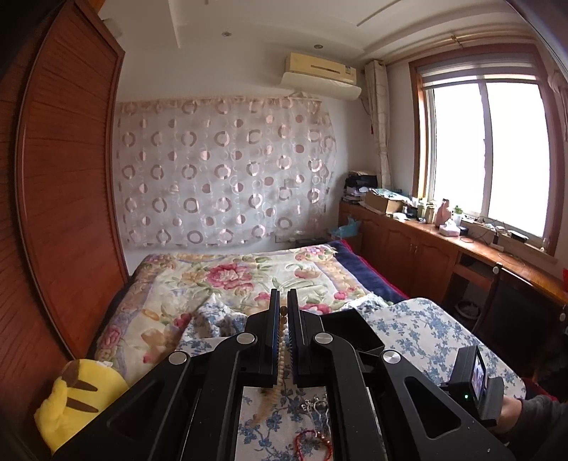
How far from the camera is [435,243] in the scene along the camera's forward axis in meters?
1.271

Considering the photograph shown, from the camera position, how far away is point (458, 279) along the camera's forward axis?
1.186 meters

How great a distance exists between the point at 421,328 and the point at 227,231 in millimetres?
1952

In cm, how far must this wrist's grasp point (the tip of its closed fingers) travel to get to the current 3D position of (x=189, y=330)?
75.7

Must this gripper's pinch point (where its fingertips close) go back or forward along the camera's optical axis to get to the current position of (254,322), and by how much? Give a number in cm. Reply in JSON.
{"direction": "back", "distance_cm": 3.3}

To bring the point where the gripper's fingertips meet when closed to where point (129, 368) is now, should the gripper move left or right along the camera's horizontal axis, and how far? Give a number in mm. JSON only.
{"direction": "left", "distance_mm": 493}

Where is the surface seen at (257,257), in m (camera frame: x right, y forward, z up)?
(-0.170, 1.449, -0.108)

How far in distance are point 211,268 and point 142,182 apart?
3.982 feet

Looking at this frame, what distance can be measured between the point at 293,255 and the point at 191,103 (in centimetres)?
168.3

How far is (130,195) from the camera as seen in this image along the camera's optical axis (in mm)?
1695

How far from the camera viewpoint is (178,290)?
102.6 cm

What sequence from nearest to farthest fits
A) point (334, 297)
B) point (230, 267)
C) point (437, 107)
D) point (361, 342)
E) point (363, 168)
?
point (361, 342) < point (334, 297) < point (230, 267) < point (437, 107) < point (363, 168)

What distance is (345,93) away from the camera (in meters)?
1.912

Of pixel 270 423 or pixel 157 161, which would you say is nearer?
pixel 270 423

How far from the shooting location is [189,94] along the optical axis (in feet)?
5.218

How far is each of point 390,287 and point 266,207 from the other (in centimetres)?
145.6

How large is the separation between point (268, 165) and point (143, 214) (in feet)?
4.351

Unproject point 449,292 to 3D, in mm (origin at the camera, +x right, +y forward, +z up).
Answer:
(1189, 1198, -364)

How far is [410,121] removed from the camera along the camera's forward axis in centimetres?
166.0

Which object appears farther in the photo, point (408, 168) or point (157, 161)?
point (408, 168)

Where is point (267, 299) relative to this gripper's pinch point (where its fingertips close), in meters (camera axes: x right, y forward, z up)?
(-0.074, 0.881, -0.241)

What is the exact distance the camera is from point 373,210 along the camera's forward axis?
190.6cm

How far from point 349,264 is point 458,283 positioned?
0.885 meters

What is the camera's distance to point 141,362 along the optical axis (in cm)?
52.3

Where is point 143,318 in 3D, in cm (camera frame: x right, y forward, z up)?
(-56.2, 71.1, -31.1)

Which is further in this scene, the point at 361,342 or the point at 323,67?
the point at 323,67

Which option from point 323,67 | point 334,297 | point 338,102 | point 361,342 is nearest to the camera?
point 361,342
